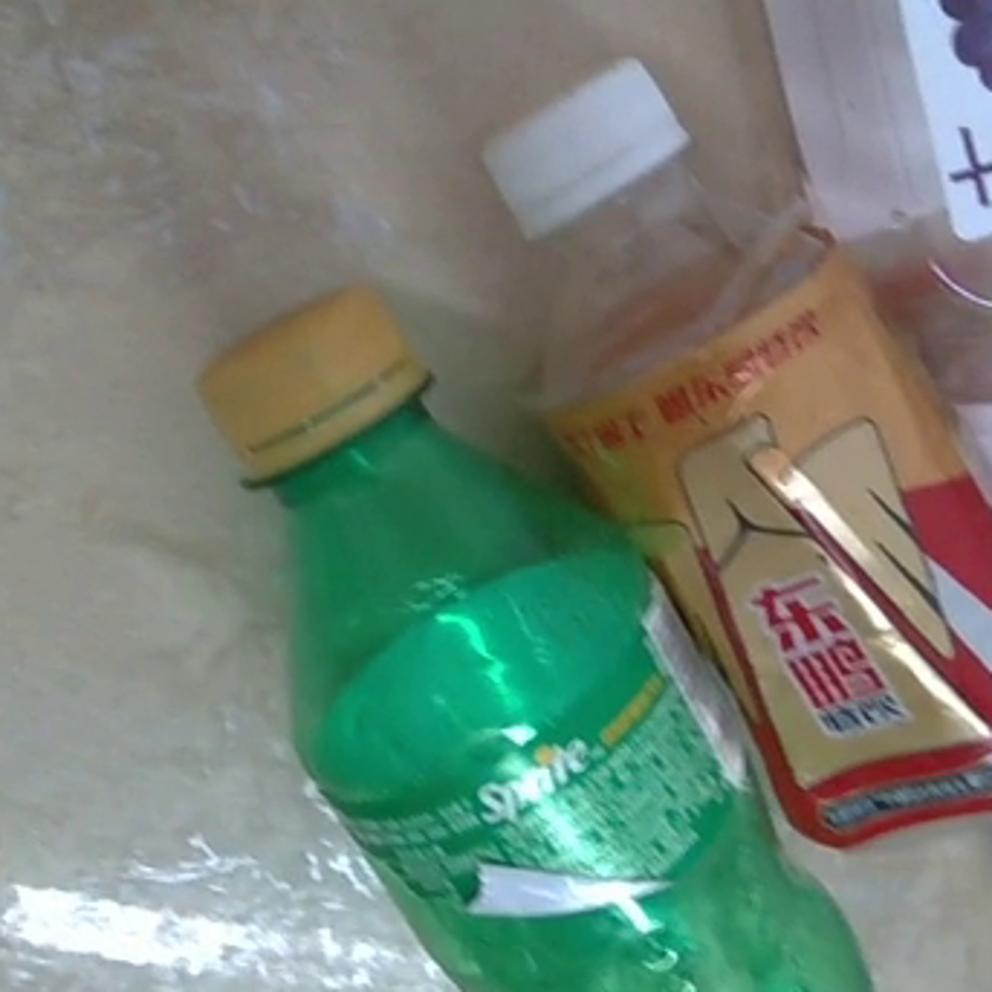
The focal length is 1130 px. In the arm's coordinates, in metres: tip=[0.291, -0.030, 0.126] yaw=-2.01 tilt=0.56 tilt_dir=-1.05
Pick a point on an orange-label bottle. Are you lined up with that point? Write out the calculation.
Orange-label bottle: pixel (793, 556)
Where the gripper would land: (336, 615)
Offset right in the image ≈ 0.065 m
Offset up in the image ≈ 0.006 m
Image right, in the arm's axes = (cos(yaw), sin(yaw)) = (cos(-2.01), sin(-2.01)) = (-0.425, -0.905)
Image up, in the arm's axes = (-sin(yaw), cos(yaw)) = (0.905, -0.425)
Move = offset right × image right + offset up × image up = 0.065 × (-0.425, -0.905) + 0.006 × (0.905, -0.425) = (-0.022, -0.061) m
New position = tip + move = (0.291, -0.030) + (-0.022, -0.061) = (0.269, -0.091) m
Length of the move = √((-0.022)² + (-0.061)²) = 0.065 m
Lined up (within 0.02 m)? 0.065 ≥ 0.02, so no
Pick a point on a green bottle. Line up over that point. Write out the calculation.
Green bottle: pixel (533, 759)
Where the gripper would land: (336, 615)
Offset right in the image ≈ 0.022 m
Offset up in the image ≈ -0.017 m
Image right, in the arm's axes = (cos(yaw), sin(yaw)) = (cos(-2.01), sin(-2.01)) = (-0.425, -0.905)
Image up, in the arm's axes = (-sin(yaw), cos(yaw)) = (0.905, -0.425)
Move = offset right × image right + offset up × image up = 0.022 × (-0.425, -0.905) + (-0.017) × (0.905, -0.425) = (-0.025, -0.013) m
New position = tip + move = (0.291, -0.030) + (-0.025, -0.013) = (0.266, -0.043) m
Length of the move = √((-0.025)² + (-0.013)²) = 0.028 m
Lined up before the move (within 0.02 m)? 0.028 ≥ 0.02, so no
